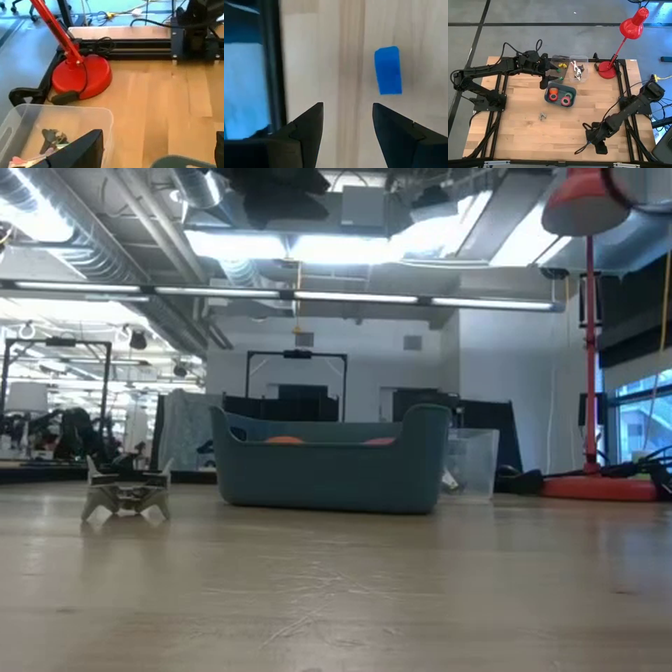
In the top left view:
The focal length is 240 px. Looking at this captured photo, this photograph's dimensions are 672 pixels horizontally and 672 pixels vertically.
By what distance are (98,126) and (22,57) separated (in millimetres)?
2035

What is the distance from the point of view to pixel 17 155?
46.2cm

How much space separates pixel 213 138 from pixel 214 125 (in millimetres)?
33

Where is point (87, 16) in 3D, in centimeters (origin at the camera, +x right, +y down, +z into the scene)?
(-25.9, -72.8, 267.9)

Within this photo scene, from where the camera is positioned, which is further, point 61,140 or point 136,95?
point 136,95

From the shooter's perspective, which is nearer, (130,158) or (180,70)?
(130,158)

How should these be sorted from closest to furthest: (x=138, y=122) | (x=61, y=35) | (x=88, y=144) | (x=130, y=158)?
(x=88, y=144) < (x=130, y=158) < (x=138, y=122) < (x=61, y=35)

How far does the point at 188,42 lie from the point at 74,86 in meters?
0.302

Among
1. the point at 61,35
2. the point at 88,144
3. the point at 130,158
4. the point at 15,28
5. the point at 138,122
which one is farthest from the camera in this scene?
the point at 15,28

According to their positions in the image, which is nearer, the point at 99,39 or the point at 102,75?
the point at 102,75

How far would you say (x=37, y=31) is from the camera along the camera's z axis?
2.667 metres

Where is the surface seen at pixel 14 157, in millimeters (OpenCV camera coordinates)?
(-177, 135, 446)

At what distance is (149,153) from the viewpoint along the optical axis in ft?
1.434

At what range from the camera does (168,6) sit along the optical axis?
8.705ft

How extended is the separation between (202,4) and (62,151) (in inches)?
20.00

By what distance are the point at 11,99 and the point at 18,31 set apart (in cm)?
236.6

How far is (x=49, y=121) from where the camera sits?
0.518 meters

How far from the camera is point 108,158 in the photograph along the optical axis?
435 millimetres

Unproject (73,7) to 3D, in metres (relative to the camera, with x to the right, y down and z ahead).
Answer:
(-0.436, -0.875, 2.864)

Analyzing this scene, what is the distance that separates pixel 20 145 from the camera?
0.475m

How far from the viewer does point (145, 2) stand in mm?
2779

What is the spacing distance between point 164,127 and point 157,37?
318 millimetres

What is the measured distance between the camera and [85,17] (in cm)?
263.3
